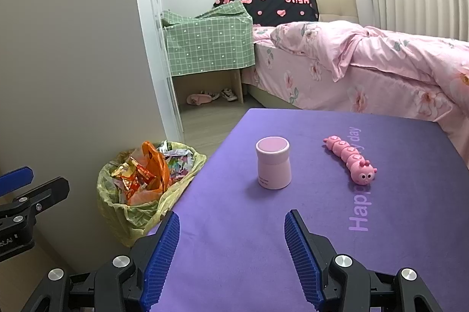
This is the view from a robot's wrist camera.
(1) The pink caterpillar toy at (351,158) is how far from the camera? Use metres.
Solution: 0.351 m.
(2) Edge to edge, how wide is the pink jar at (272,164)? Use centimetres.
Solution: 4.8 cm.
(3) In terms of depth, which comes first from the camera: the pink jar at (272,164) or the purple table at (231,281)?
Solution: The purple table.
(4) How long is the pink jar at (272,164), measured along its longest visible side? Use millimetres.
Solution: 82 mm.
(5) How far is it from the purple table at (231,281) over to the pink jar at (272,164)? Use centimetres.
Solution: 17.3 cm.
